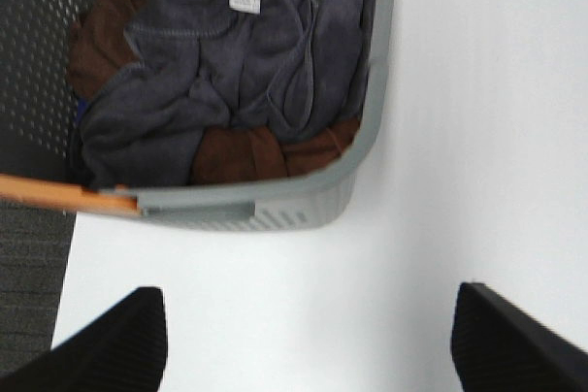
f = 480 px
Is the towel near 213,79 sitting left or right of the fingertips?
left

How far from the camera would you say the towel near 213,79 is?
~41 cm

